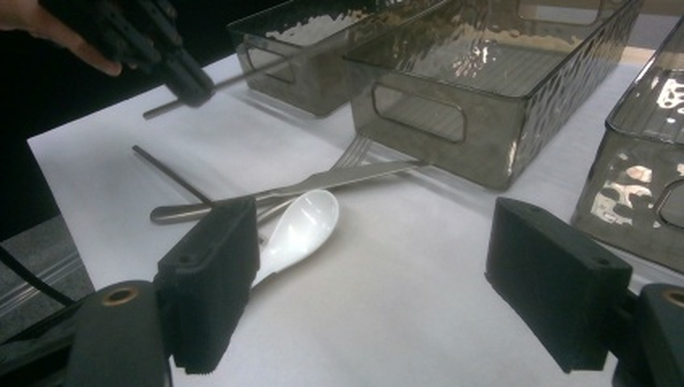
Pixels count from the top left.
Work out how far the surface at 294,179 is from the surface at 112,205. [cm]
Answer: ~16.8 cm.
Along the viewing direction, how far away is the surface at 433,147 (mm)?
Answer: ~273 mm.
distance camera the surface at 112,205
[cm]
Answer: ~31.4 cm.
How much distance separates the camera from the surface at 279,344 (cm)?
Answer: ~19.6 cm.
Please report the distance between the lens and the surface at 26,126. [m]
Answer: ~1.056 m.
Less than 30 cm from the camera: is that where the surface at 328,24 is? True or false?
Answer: False.
